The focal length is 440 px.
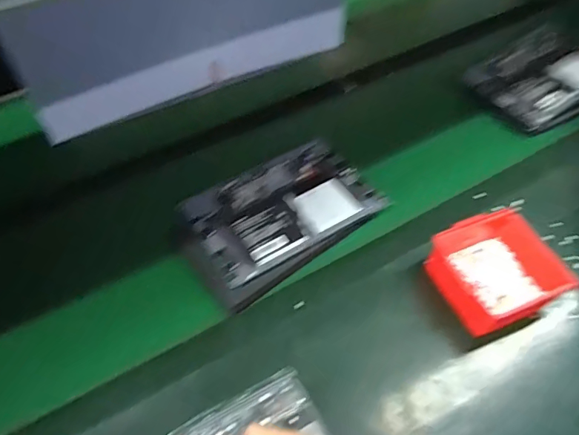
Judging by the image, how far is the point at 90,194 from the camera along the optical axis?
83.9 centimetres

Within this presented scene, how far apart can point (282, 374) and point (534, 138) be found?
586 mm

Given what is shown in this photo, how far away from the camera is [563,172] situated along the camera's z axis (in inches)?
27.75

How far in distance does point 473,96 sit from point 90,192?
729 millimetres

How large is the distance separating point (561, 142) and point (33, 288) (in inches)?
38.71

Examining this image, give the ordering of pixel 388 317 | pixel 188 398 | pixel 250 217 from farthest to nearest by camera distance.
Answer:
1. pixel 250 217
2. pixel 388 317
3. pixel 188 398

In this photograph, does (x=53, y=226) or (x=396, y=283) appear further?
(x=53, y=226)

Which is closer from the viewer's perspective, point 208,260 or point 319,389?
point 319,389

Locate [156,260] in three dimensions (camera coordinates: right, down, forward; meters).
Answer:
(-0.186, 0.060, 0.608)

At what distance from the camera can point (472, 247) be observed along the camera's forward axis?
1.968ft

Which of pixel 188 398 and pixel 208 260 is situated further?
pixel 208 260

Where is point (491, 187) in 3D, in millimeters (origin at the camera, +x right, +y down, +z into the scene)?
(302, -44, 679)

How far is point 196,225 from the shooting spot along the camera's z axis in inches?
24.40

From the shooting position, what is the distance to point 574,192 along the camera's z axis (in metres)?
0.689

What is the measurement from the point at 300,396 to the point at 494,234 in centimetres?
36.0

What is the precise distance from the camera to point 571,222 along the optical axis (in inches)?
25.61

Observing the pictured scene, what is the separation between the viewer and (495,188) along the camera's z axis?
2.223 ft

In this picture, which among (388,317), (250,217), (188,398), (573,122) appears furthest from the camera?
(573,122)

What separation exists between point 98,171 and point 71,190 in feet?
0.196

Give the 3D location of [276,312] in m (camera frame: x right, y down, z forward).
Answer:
(-0.018, 0.120, 0.561)

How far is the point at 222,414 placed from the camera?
38.9cm

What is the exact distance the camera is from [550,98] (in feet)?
2.535

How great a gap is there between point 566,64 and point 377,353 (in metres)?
0.643
